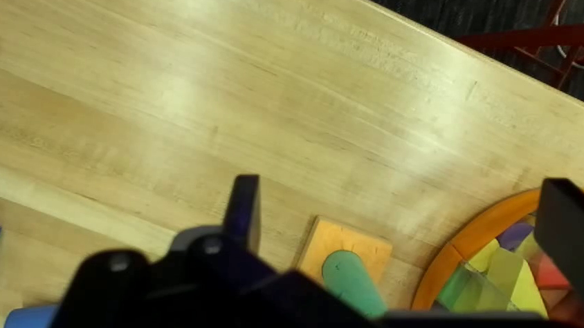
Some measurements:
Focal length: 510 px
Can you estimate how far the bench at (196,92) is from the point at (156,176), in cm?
That's roughly 8.4cm.
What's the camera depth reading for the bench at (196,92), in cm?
The bench at (196,92) sits about 44.9cm away.
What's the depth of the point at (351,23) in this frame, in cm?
Close to 44.6cm.
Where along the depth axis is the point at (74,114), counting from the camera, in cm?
I'd say 44.6cm.
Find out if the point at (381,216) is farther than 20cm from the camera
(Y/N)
Y.
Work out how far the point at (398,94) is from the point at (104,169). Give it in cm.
Looks like 27.3cm.
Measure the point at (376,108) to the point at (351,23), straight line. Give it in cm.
Roughly 8.1cm.
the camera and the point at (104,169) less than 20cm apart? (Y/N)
N.
